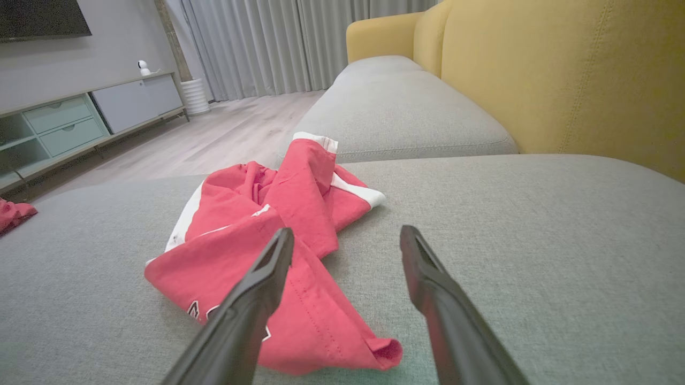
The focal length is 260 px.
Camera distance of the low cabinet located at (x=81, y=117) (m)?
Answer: 1.745
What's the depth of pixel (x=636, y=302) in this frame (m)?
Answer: 0.164
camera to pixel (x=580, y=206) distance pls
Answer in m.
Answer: 0.253
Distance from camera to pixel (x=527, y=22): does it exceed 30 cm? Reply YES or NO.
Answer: YES
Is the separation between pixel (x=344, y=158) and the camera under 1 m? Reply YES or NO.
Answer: YES
